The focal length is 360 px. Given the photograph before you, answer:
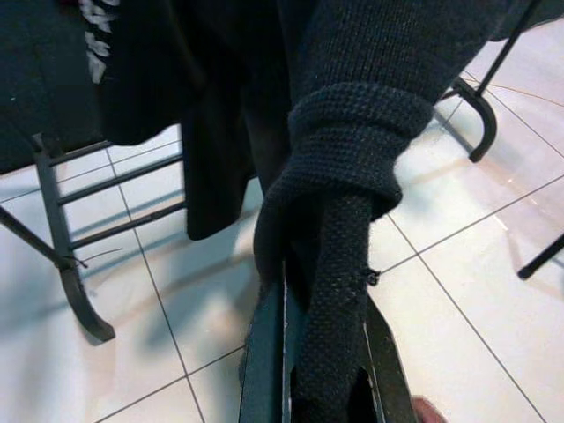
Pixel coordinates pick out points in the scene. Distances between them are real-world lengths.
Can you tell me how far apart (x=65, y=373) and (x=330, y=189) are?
0.842 metres

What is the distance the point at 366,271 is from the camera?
0.212ft

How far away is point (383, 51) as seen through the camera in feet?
0.230

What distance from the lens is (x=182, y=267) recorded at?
0.830 m

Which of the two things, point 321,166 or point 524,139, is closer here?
point 321,166

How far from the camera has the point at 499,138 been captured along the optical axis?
1.051m

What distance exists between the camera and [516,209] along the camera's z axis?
93.6cm

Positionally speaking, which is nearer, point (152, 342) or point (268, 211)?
point (268, 211)

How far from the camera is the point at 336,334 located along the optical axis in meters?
0.062

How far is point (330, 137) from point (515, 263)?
97.4 centimetres

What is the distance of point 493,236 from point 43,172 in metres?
1.080

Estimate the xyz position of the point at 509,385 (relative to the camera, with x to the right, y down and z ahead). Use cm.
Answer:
(46.1, 36.0, 72.7)

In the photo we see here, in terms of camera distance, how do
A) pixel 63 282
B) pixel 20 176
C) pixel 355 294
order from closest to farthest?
pixel 355 294 < pixel 63 282 < pixel 20 176

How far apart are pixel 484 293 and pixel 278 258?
0.887 metres

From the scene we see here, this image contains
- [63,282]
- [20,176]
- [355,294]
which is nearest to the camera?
[355,294]

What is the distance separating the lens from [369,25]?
2.78 inches

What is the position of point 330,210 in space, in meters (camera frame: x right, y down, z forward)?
(0.009, 0.000, 0.067)

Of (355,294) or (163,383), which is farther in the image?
(163,383)

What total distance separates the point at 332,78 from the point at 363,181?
0.023 metres

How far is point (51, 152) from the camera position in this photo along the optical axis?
0.848 metres

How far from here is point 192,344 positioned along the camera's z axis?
0.747 meters

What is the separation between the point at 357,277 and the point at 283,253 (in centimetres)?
2.6

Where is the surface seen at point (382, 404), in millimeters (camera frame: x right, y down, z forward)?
(17, 33, 61)
